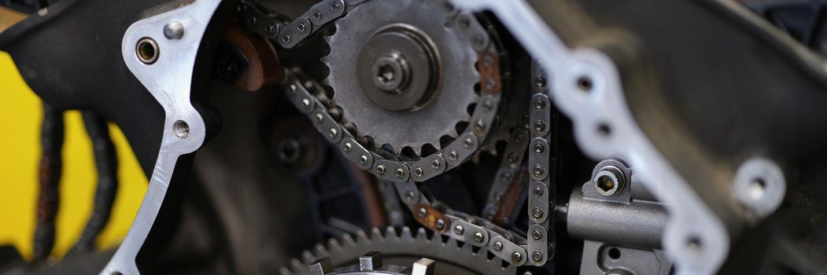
> What's the grasp width for the circular hub at pixel (399, 67)?
3.3 centimetres
> Edge to edge, how wide is the metal timing chain at pixel (540, 173)?
1.0 centimetres
> I'd like the distance from the camera to the metal timing chain at pixel (540, 173).
51.4 centimetres
> From where this photo was taken, how far away is the circular hub at pixel (399, 67)?
50.4 centimetres
